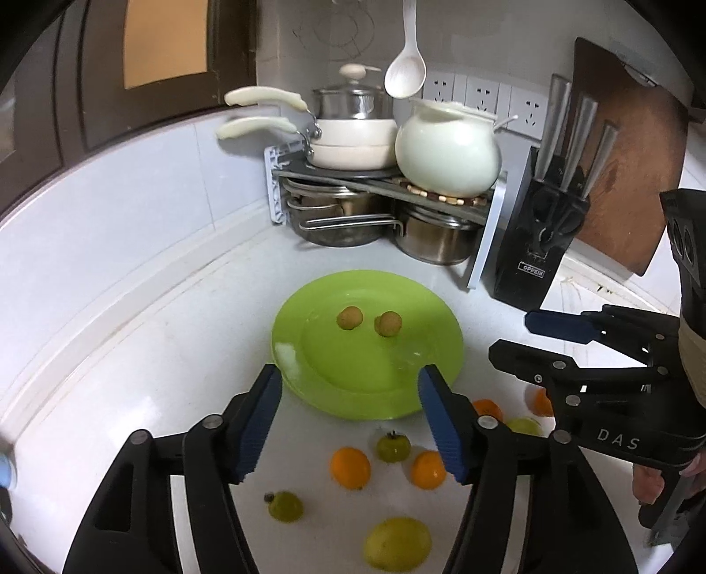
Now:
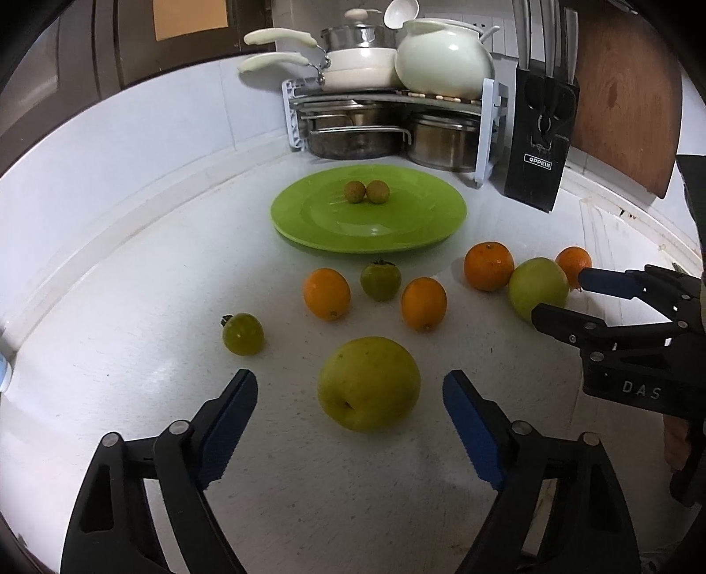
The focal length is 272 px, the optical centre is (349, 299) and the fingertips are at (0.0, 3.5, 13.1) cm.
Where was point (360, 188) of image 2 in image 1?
[357, 316]
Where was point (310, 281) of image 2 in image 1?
[334, 458]
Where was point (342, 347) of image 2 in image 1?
[378, 534]
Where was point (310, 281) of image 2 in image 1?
[335, 459]
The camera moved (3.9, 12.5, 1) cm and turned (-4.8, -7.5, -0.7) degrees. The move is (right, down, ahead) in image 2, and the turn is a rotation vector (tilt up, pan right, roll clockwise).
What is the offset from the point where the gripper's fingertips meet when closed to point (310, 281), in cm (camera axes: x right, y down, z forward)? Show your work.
Same point in image 1: (334, 458)
Lens distortion: too large to triangulate
Estimated depth ≈ 18.4 cm
Right of the camera = (x - centre x) * depth / focal length = (310 - 349) * 18.4 / 272 = -2.6 cm
Down from the camera = (y - centre y) * depth / focal length = (281 - 299) * 18.4 / 272 = -1.2 cm
Offset = (right, down, depth) - fingertips = (-2.6, -1.2, 18.4) - (0.0, 3.5, 13.1) = (-2.6, -4.7, 5.3) cm
Is that point where the fingertips would close? no
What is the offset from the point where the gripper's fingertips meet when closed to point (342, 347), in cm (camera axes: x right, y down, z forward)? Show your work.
Same point in image 1: (378, 534)
Lens distortion: too large to triangulate
Estimated depth ≈ 12.6 cm
Right of the camera = (x - centre x) * depth / focal length = (342 - 349) * 12.6 / 272 = -0.3 cm
Down from the camera = (y - centre y) * depth / focal length = (347 - 299) * 12.6 / 272 = 2.2 cm
Offset = (right, down, depth) - fingertips = (-0.3, 2.2, 12.6) - (0.0, 3.5, 13.1) = (-0.3, -1.3, -0.5) cm
Is that point where the fingertips would close? maybe
